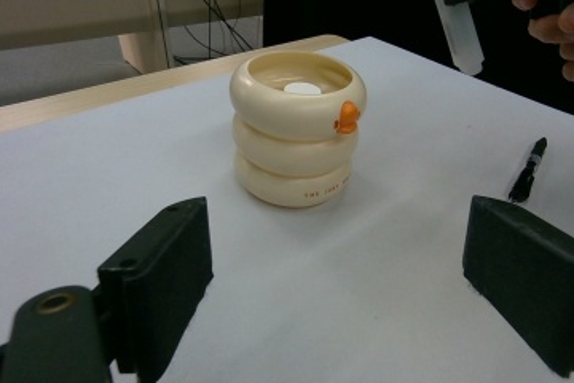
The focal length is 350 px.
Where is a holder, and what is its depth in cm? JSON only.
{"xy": [298, 128], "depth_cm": 22.9}
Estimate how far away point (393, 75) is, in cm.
51.9
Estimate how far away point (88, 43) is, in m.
2.162
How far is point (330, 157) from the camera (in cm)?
25.2
